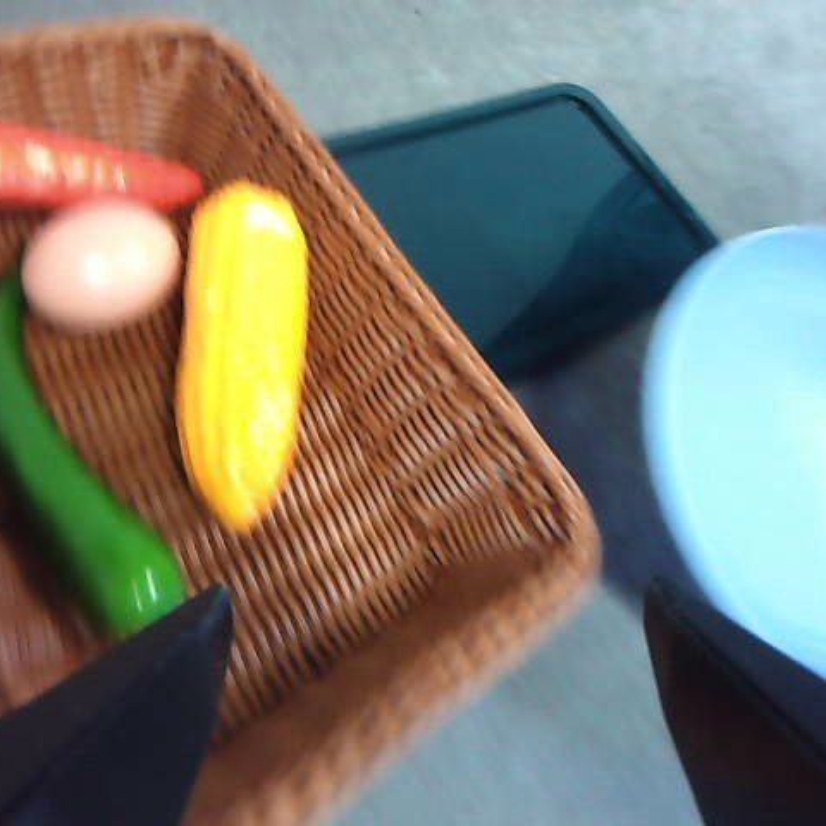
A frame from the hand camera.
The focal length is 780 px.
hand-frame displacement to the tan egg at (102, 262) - left 127mm, then up 22mm, then forward 187mm
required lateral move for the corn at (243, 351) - left
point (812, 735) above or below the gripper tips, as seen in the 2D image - below
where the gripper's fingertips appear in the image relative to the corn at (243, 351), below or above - below
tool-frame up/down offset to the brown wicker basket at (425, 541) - down 89mm
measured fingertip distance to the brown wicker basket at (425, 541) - 197mm
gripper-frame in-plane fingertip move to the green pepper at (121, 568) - left 101mm, then down 60mm
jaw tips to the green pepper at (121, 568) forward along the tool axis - 108mm
